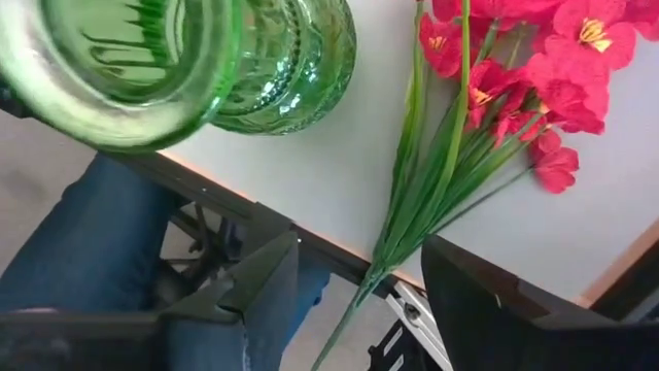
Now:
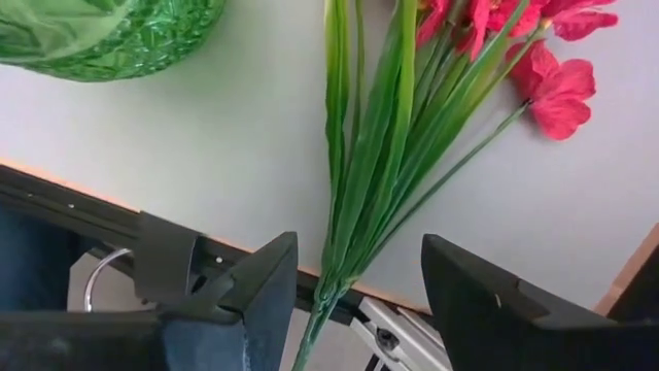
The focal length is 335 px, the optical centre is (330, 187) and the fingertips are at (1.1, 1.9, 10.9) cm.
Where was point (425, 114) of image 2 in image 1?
[461, 169]
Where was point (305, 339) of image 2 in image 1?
[352, 304]
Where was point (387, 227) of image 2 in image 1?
[426, 234]
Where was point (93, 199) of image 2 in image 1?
[224, 189]
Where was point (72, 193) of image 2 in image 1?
[209, 182]
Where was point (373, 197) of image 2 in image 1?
[419, 215]
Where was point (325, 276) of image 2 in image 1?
[376, 263]
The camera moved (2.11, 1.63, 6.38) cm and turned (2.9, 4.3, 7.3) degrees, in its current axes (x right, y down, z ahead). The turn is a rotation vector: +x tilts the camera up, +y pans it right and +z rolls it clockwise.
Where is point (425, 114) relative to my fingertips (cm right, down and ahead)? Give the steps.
Match in image 1: (461, 169)
Lens distortion: small
With the camera's turn undone = (461, 169) rotated by (-2.9, -4.3, -7.3) degrees = (430, 172)
Shift in y = 172 - 114 = 58 px
Pixels from centre = 172 - 187 = -15 px
Depth = (focal length * move down - pixels from centre * move ahead) / shift = (335 * 1.63 - (-15) * 6.38) / 58 = (546.05 - (-95.7)) / 58 = 641.75 / 58 = 11.1 cm
Right of the camera = (x - centre x) * depth / focal length = (425 - 330) * 11.1 / 335 = 3.1 cm
Down from the camera = (y - centre y) * depth / focal length = (114 - 187) * 11.1 / 335 = -2.4 cm
From the fingertips = (right, down, depth) - fingertips = (3.1, -2.4, 11.1) - (1.1, 1.9, 10.9) = (2.0, -4.3, 0.2) cm
Between the fingers? no
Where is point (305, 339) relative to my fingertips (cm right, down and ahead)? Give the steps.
Match in image 1: (352, 304)
Lens distortion: small
With the camera's turn undone = (352, 304) rotated by (-2.9, -4.3, -7.3) degrees = (343, 321)
Shift in x = 343 - 305 = 38 px
Pixels from centre = 343 - 330 = 13 px
Depth = (focal length * move right - pixels from centre * move ahead) / shift = (335 * 2.11 - 13 * 6.38) / 38 = (706.85 - 82.94) / 38 = 623.91 / 38 = 16.4 cm
Right of the camera = (x - centre x) * depth / focal length = (305 - 330) * 16.4 / 335 = -1.2 cm
Down from the camera = (y - centre y) * depth / focal length = (339 - 187) * 16.4 / 335 = 7.4 cm
From the fingertips = (right, down, depth) - fingertips = (-1.2, 7.4, 16.4) - (1.1, 1.9, 10.9) = (-2.3, 5.5, 5.5) cm
Between the fingers? no
